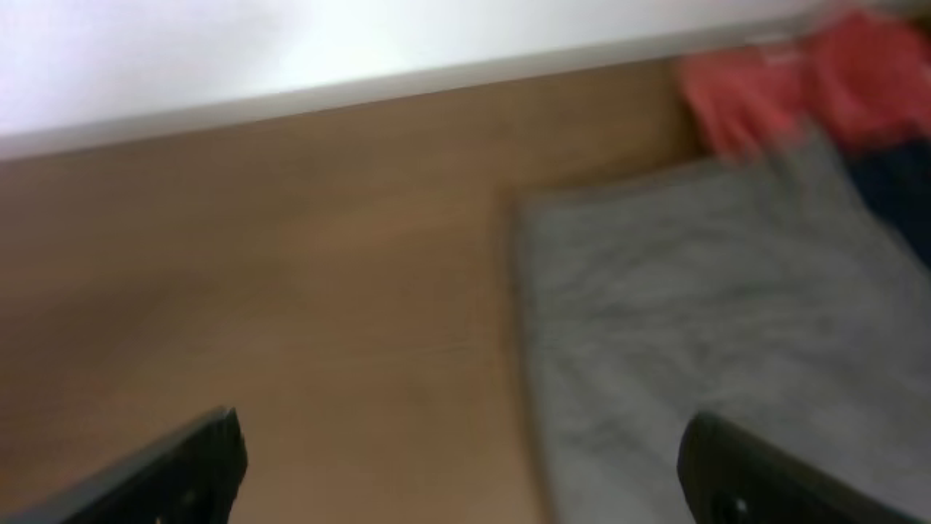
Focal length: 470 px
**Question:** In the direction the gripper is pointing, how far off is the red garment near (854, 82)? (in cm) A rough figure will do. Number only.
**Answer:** 32

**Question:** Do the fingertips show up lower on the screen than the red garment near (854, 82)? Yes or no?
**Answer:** Yes.

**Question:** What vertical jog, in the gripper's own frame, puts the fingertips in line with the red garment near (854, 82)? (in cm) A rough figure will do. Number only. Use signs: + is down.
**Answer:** -5

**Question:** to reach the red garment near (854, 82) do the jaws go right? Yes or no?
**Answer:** Yes.

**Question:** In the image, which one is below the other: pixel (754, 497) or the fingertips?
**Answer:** Pixel (754, 497).

